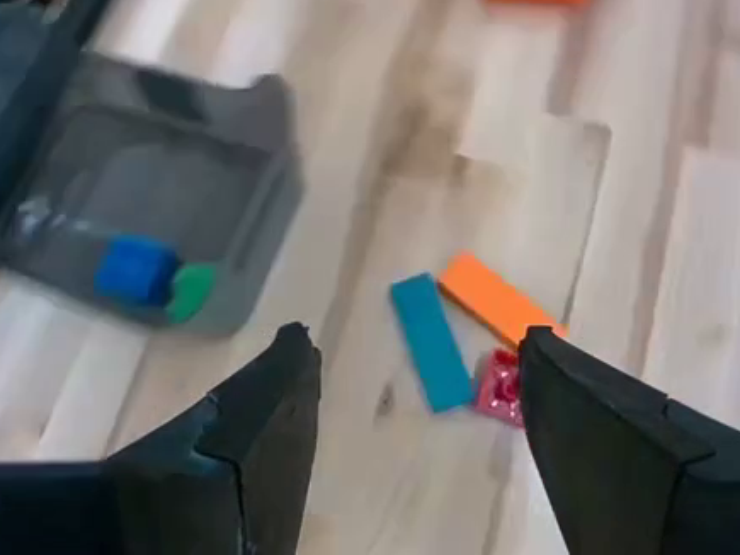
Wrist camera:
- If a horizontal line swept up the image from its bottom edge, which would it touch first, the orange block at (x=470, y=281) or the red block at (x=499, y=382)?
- The red block.
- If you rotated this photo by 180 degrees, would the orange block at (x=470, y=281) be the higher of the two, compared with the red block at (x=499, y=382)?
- No.
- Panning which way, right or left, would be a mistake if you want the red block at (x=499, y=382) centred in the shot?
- Left.
